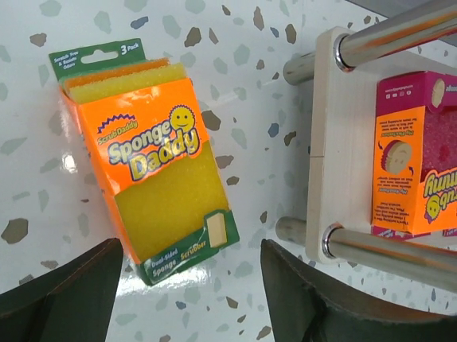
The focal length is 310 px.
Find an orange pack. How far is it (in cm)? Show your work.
Location: (415, 154)
Endpoints: (414, 72), (414, 234)
Apparent size = 234 - 72 = 162 px
True size: about 13.2 cm
Distance from the camera = focal length * true size / apparent size = 310 * 13.2 / 162 = 25.3 cm
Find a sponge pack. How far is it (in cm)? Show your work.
Location: (134, 106)
Endpoints: (95, 171), (205, 129)
Apparent size = sqrt((205 - 95)^2 + (171 - 129)^2) = 118 px
True size: about 7.2 cm
Distance from the camera = focal length * true size / apparent size = 310 * 7.2 / 118 = 18.9 cm
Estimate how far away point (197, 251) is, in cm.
20.1
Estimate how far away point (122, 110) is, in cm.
17.4
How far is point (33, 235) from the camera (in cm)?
21.7
